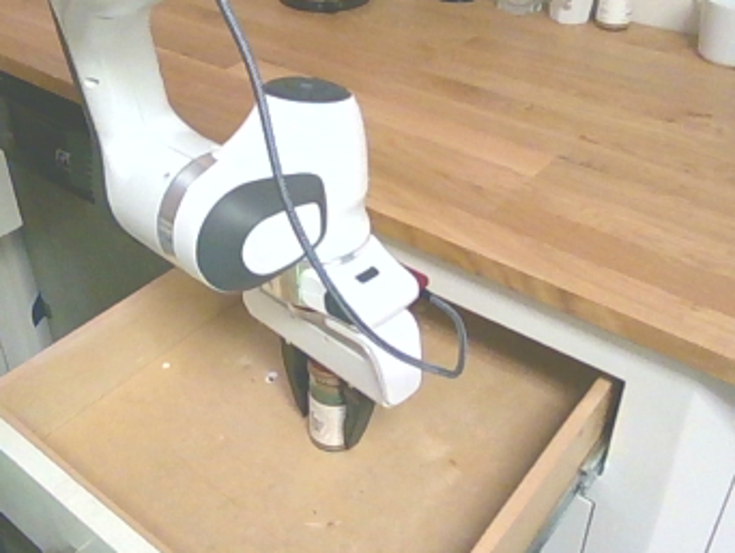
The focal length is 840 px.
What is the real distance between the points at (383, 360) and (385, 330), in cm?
2.3
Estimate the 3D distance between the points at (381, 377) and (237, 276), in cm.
16.2
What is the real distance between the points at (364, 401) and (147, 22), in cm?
37.8
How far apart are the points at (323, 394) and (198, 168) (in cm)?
31.2
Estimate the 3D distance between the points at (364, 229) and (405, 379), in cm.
12.4
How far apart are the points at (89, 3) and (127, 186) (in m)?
0.169
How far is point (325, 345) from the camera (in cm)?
71.5
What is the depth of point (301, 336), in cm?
74.0
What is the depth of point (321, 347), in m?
0.721
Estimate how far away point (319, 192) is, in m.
0.592
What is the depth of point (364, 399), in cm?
74.2
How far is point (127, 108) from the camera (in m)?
0.605
